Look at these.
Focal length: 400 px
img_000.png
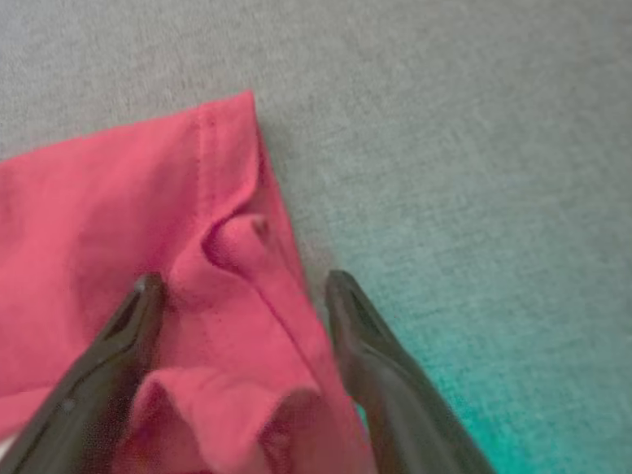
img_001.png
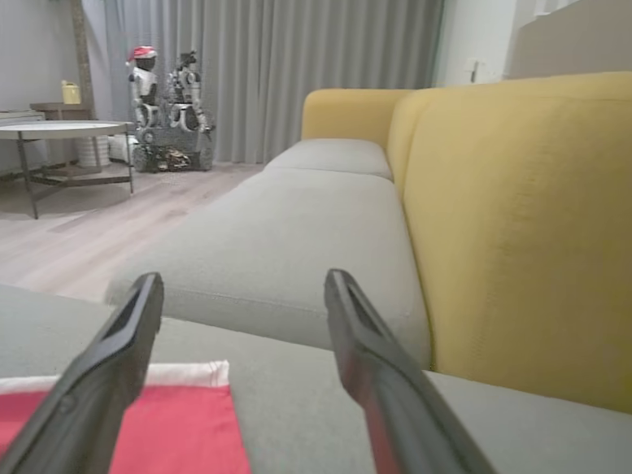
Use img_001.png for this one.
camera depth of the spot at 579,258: 49 centimetres.
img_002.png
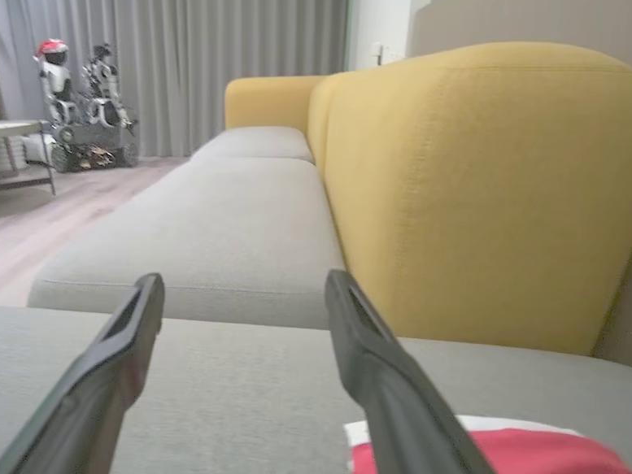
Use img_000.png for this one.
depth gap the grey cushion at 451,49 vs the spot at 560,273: 3 centimetres.
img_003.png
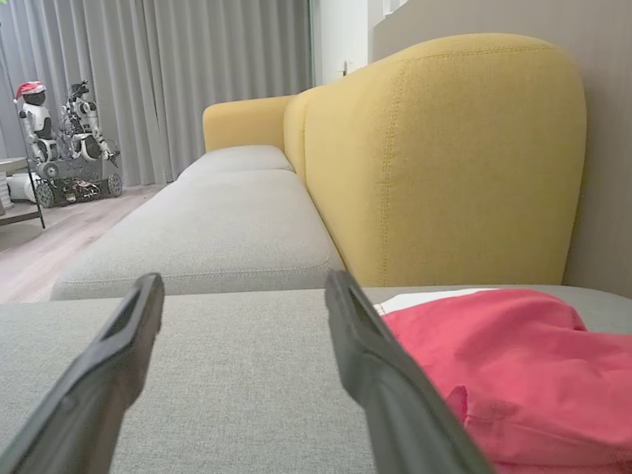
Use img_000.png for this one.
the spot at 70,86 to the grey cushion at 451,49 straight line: 13 centimetres.
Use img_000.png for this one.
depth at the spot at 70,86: 14 centimetres.
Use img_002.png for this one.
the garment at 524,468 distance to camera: 21 centimetres.
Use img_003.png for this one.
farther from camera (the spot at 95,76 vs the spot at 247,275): The spot at 95,76.
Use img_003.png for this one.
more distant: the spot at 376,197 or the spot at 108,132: The spot at 108,132.
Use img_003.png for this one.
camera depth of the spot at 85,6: 324 centimetres.
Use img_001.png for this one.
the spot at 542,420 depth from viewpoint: 40 centimetres.
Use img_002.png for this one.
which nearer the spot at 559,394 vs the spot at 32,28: The spot at 559,394.
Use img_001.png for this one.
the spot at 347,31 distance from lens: 346 centimetres.
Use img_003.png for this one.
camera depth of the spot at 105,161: 321 centimetres.
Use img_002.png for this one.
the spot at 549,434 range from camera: 23 centimetres.
